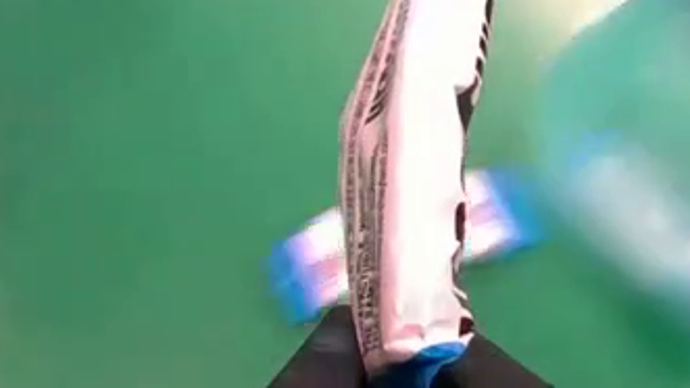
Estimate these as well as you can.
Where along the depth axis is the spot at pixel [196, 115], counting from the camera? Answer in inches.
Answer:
Roughly 11.0 in.
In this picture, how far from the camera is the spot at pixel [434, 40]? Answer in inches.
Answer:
Roughly 3.3 in.
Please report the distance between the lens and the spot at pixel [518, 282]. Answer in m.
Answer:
Roughly 0.245 m.
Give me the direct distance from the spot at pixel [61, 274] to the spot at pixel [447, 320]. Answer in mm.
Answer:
Roughly 195 mm.
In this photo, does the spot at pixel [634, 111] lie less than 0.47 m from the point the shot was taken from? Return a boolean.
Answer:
True
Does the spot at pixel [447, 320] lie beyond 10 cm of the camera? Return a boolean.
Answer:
False
